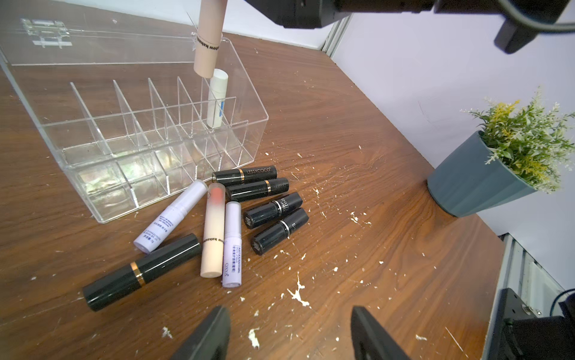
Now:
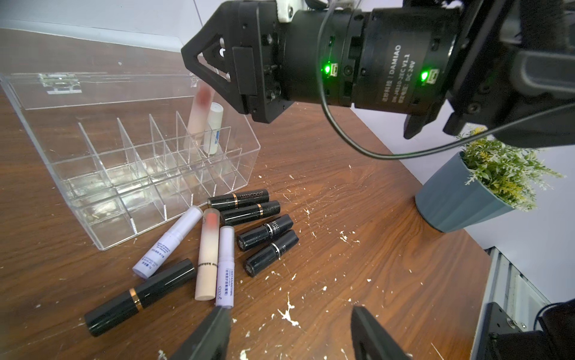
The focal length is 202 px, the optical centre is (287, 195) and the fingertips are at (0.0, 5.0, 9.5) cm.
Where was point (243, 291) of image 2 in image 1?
[251, 270]
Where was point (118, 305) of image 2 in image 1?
[118, 279]
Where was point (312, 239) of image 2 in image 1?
[322, 219]
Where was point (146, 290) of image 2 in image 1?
[149, 265]
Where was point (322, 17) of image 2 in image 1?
out of view
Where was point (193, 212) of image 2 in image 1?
[197, 186]
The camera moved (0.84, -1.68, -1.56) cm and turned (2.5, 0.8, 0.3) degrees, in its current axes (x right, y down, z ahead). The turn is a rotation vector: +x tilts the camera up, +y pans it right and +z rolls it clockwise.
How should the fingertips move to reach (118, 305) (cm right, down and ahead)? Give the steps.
In image 1: (118, 279)
Lens distortion: small, but non-square pixels can throw off triangulation
Depth by eye ≈ 16.1 cm
Right of the camera ≈ -13.6 cm
Down from the camera ≈ 8.2 cm
Offset = (right, down, depth) − fingertips = (-13.6, 8.2, 16.1) − (0.0, 5.0, 9.5) = (-13.6, 3.2, 6.6) cm
Between the fingers? no
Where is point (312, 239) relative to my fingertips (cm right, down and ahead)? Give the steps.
In image 1: (322, 219)
Lens distortion: small, but non-square pixels can throw off triangulation
Depth by eye ≈ 29.6 cm
Right of the camera ≈ 3.6 cm
Down from the camera ≈ 6.1 cm
Offset = (right, down, depth) − fingertips = (3.6, 6.1, 29.6) − (0.0, 5.0, 9.5) = (3.6, 1.1, 20.1) cm
Between the fingers? no
